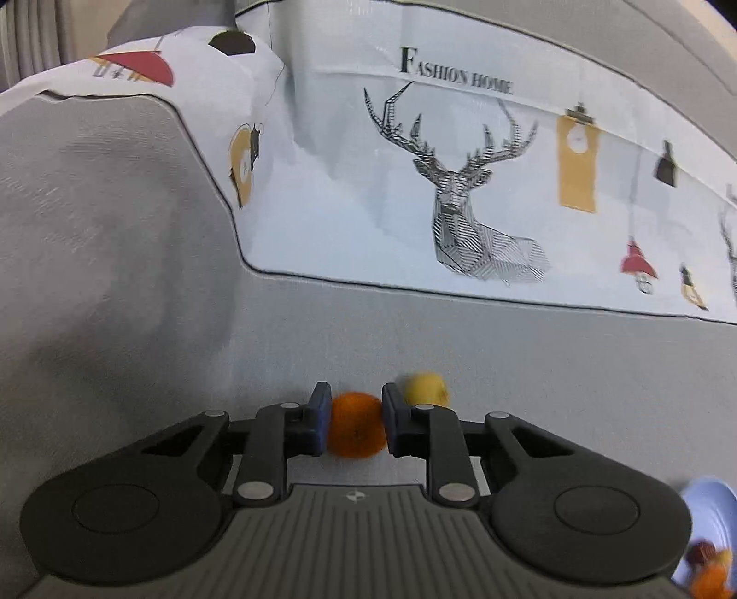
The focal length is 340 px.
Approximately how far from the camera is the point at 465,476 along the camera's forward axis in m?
0.065

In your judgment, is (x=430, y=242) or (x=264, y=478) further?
(x=430, y=242)

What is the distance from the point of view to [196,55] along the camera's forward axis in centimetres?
19.2

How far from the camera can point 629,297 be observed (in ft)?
0.965

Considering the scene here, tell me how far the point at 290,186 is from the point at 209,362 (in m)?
0.184

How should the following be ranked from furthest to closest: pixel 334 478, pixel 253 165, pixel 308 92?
pixel 308 92 > pixel 253 165 > pixel 334 478

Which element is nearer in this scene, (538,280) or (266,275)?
(266,275)

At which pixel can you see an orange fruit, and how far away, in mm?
(356,431), 149 mm

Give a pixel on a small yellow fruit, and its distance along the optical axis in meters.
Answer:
[426, 390], 0.189 meters

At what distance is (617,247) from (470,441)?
374 mm

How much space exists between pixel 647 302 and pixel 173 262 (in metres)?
0.451

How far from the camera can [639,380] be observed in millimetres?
227

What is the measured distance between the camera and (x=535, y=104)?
29.0 cm

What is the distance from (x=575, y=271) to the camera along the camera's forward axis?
12.03 inches

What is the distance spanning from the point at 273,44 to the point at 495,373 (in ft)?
1.178

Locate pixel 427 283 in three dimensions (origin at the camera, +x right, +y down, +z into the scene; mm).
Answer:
(56, -20, 274)

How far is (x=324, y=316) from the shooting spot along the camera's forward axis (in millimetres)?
238

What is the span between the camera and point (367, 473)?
173mm

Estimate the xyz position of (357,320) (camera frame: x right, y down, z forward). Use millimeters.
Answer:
(-1, 8, 241)

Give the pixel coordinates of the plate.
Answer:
(710, 512)
